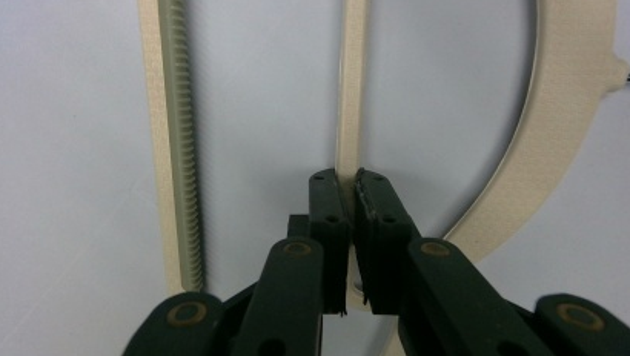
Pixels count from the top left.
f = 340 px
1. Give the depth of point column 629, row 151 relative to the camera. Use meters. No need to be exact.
Maybe 0.10 meters.
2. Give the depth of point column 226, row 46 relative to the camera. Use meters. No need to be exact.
Maybe 0.10 meters.
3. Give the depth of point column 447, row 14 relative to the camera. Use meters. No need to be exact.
Maybe 0.09 meters.
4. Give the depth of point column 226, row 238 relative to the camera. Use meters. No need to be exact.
Maybe 0.11 meters.
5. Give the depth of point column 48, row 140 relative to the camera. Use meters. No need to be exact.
Maybe 0.11 meters.
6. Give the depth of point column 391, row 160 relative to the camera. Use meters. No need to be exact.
Maybe 0.10 meters.
